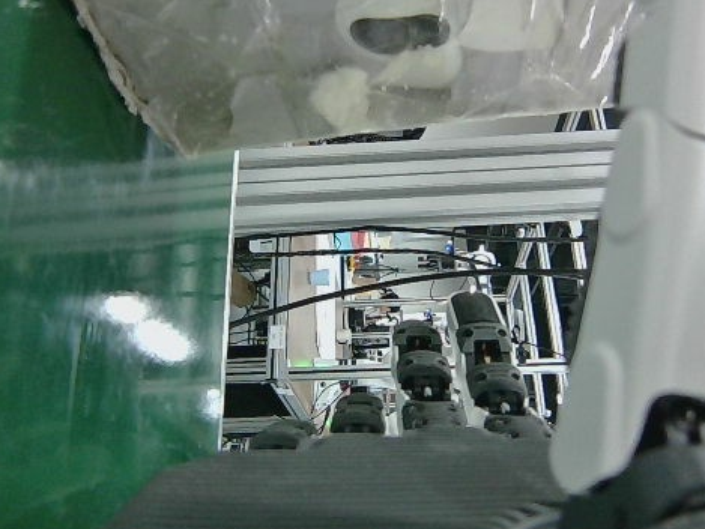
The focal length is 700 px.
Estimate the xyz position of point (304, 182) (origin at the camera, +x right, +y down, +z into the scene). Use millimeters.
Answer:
(-35, -59, 502)

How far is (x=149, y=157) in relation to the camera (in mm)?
230

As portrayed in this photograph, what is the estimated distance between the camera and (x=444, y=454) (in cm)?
9.6

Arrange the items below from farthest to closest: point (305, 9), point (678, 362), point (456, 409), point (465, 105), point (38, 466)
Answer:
1. point (456, 409)
2. point (465, 105)
3. point (305, 9)
4. point (38, 466)
5. point (678, 362)

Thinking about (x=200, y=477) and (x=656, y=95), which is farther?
(x=200, y=477)

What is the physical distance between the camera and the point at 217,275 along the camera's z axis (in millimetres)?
325

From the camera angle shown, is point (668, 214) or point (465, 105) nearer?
point (668, 214)

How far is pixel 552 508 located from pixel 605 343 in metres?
0.02

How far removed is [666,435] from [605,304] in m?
0.01

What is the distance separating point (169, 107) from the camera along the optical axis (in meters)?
0.21

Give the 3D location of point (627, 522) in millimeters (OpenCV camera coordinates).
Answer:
(27, 25, 68)

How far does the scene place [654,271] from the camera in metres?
0.07

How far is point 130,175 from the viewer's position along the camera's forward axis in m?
0.21

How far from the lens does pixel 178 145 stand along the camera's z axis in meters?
0.24

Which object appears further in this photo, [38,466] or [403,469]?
[38,466]

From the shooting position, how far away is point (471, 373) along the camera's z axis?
22.1cm

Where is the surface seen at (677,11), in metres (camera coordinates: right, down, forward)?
(0.035, -0.027, 0.073)

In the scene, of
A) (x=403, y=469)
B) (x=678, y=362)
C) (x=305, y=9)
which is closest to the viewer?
(x=678, y=362)

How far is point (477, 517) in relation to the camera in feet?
0.27

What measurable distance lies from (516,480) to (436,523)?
0.041ft

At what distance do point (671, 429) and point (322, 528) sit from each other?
4.0 cm

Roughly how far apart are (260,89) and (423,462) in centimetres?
13.4
